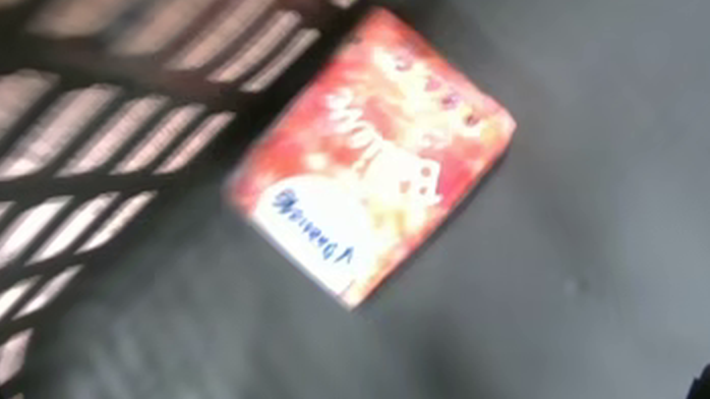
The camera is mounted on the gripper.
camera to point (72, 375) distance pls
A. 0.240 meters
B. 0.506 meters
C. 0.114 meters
A. 0.240 meters

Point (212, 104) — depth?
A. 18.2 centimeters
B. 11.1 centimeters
A. 18.2 centimeters

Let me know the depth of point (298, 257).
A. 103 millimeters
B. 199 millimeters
B. 199 millimeters

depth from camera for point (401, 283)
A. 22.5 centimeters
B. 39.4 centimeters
A. 22.5 centimeters

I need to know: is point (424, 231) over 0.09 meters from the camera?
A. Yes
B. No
A. Yes

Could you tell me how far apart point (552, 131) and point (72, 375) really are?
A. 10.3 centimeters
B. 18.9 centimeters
B. 18.9 centimeters

